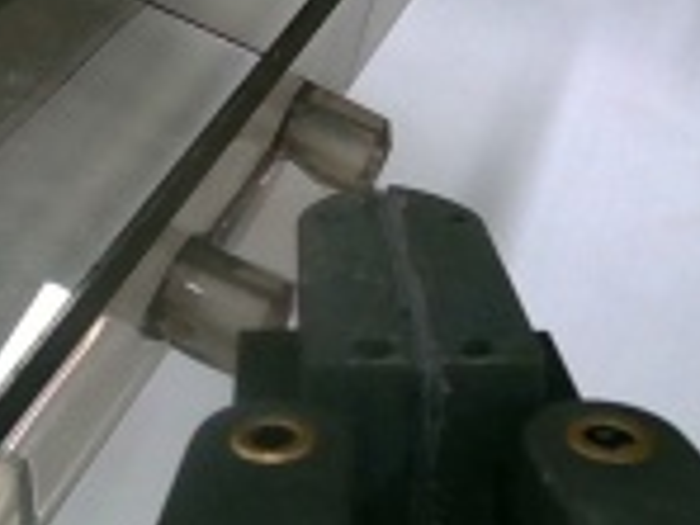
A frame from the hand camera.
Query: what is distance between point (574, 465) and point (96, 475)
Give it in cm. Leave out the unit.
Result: 11.6
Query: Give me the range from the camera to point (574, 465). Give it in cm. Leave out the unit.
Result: 7.0
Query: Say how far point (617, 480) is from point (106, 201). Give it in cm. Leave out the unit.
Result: 15.4
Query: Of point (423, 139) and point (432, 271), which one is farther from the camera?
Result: point (423, 139)
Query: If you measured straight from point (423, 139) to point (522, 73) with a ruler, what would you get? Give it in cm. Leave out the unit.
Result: 3.7
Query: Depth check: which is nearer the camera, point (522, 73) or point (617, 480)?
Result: point (617, 480)
